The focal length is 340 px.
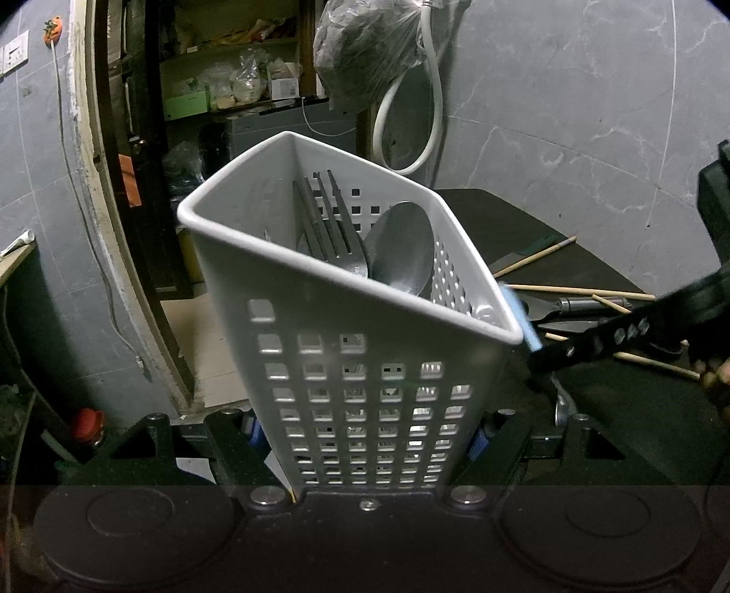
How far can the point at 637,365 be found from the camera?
0.257 m

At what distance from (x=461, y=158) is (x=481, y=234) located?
0.345m

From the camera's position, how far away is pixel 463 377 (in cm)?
8.5

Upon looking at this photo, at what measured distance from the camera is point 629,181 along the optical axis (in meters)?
0.344

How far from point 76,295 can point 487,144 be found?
3.526 ft

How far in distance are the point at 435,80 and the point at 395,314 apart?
2.435 ft

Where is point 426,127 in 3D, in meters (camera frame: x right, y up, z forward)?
(0.137, 0.452, 0.731)

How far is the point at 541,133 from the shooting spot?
470mm

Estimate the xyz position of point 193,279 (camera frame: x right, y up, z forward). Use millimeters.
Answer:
(-954, 188, 1664)

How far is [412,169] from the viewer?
76.6 centimetres

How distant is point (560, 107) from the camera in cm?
40.9

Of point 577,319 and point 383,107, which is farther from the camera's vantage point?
point 383,107

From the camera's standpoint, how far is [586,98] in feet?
1.171

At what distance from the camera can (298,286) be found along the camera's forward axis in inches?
2.84

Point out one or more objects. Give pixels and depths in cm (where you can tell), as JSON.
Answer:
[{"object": "metal fork", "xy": [330, 223]}, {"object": "metal spoon", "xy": [402, 248]}, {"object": "white perforated utensil caddy", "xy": [346, 346]}, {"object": "white hose", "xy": [436, 99], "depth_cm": 64.2}]

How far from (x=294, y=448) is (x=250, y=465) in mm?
37

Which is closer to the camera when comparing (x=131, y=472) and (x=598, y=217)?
(x=131, y=472)
